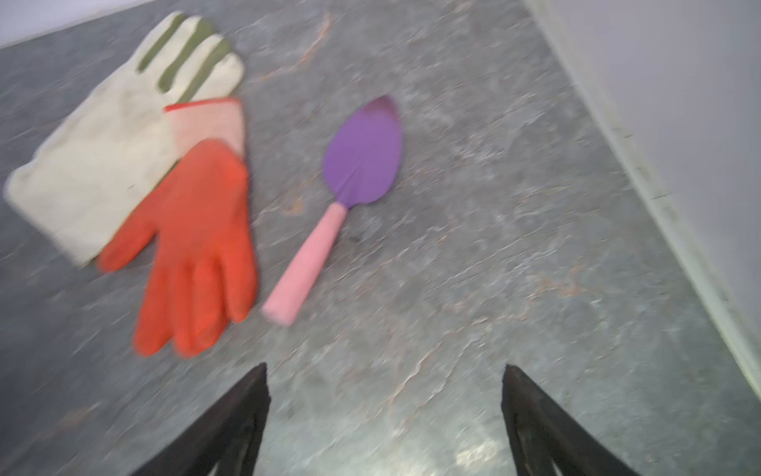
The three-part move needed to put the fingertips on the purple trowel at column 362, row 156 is 2 centimeters left, 3 centimeters up and 19 centimeters forward.
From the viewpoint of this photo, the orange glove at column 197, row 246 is 23 centimeters away.
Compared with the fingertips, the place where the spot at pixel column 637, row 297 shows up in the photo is higher.
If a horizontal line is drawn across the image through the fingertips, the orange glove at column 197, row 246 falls above it.
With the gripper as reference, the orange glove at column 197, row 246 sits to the left.
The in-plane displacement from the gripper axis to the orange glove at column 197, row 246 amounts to 16 centimeters left and 3 centimeters down.
